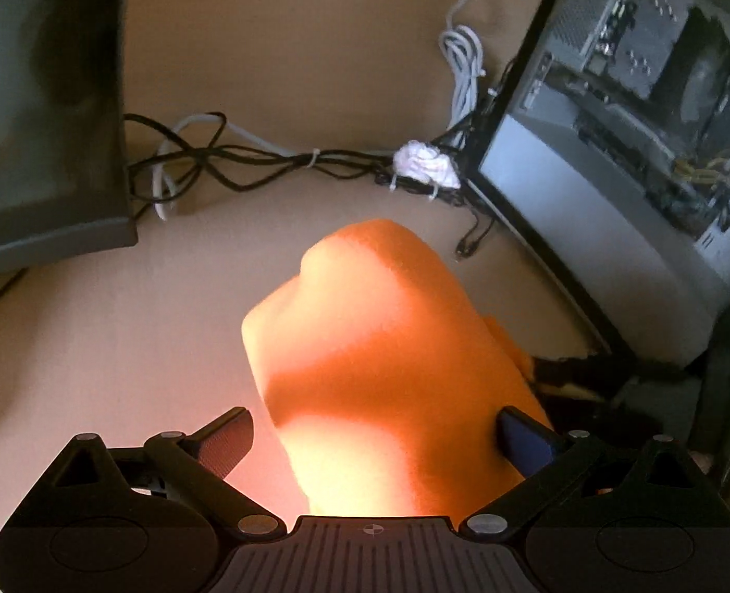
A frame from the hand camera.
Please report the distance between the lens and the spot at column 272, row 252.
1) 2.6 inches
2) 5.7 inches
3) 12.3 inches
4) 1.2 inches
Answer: 3
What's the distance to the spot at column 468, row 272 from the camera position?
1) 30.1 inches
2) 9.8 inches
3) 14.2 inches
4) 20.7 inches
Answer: 3
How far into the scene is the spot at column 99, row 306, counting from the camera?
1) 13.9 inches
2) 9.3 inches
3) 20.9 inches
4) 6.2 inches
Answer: 2
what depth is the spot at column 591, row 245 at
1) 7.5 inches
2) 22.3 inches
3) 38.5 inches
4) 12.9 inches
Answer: 4
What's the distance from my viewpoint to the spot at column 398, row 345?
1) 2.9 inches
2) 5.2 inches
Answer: 2
